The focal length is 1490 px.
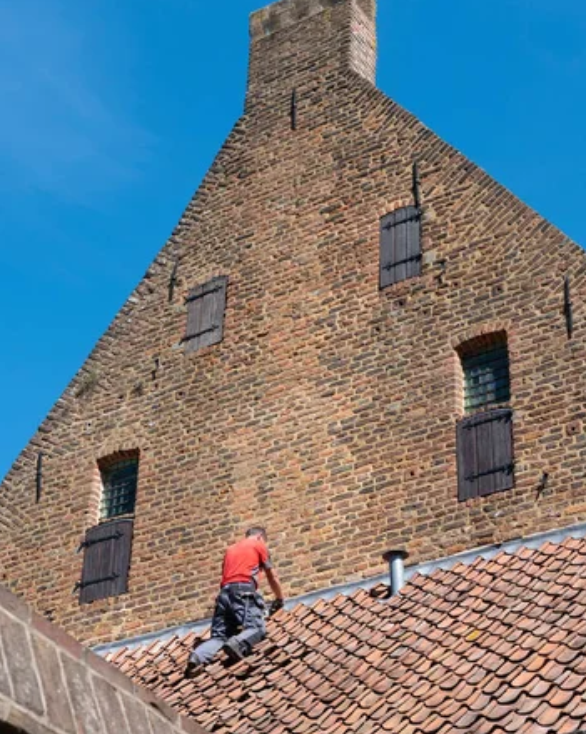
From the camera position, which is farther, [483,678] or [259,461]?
[259,461]

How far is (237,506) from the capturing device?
16.4 m

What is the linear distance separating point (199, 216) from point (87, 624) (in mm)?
5522

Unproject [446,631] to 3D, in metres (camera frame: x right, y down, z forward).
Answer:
(1.24, 2.14, 12.04)

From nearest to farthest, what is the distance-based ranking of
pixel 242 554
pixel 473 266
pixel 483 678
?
pixel 483 678
pixel 242 554
pixel 473 266

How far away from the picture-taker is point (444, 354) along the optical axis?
51.3 ft

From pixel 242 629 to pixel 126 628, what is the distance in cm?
339

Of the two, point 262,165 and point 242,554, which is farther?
point 262,165

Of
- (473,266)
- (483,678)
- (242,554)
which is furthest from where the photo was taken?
(473,266)

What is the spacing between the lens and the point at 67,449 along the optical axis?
1855cm

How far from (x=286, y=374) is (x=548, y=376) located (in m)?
3.31

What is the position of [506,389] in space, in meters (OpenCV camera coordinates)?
(2.18, 0.23, 15.22)

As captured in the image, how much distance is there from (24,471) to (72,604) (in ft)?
7.67

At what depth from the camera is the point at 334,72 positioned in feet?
60.9

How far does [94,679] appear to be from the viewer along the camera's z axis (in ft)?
18.8

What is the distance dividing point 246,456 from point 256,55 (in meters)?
6.01

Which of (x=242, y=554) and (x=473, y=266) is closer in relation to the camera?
(x=242, y=554)

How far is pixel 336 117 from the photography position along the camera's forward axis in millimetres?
18156

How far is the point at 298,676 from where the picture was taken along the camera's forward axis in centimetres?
1228

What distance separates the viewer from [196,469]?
17.0 m

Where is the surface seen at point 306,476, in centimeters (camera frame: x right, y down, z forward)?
(14, 117, 1593)

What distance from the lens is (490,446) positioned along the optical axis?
14.8 m

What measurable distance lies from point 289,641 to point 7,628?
320 inches
